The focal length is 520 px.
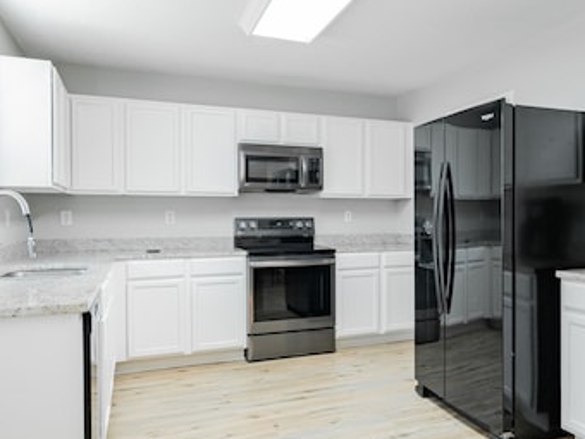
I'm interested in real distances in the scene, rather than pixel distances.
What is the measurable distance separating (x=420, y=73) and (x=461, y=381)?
2.83 metres

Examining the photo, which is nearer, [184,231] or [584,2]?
[584,2]

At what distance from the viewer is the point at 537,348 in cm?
259

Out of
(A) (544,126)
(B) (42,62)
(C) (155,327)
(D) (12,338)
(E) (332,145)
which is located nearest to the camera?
(D) (12,338)

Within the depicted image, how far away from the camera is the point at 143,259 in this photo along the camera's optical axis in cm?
419

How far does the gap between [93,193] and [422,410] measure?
3.11m

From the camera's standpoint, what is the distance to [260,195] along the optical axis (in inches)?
198

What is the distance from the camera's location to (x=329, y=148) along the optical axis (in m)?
4.93

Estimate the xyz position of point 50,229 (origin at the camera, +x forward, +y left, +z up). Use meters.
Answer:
(4.60, 1.98, -0.09)

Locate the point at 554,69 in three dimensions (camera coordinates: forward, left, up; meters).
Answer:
(3.34, -1.80, 1.03)

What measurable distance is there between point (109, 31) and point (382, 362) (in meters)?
3.22

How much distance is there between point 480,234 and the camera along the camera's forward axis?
2.74 metres

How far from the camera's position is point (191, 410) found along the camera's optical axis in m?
3.34

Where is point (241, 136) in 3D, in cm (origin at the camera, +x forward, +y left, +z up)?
(470, 42, 74)

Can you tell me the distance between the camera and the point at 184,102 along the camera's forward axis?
4932 millimetres

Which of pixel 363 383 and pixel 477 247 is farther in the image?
pixel 363 383

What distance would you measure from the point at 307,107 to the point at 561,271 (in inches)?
130

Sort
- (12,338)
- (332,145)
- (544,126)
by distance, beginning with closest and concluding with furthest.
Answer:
(12,338), (544,126), (332,145)

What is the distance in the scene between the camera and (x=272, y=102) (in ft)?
16.9

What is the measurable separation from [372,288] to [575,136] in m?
2.44

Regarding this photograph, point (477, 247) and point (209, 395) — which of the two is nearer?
point (477, 247)

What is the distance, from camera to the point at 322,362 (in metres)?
4.27

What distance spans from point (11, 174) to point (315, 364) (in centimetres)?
253
